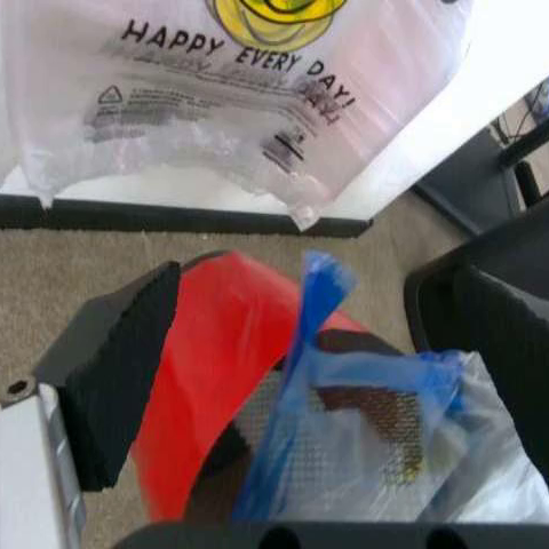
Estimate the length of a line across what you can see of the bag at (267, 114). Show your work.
Actual size ≈ 33.1 cm
Edges: (9, 114), (415, 114)
Apparent size = 415 - 9 = 406 px
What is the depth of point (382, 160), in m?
0.611
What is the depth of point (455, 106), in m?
0.546
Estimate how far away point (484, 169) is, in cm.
136.1
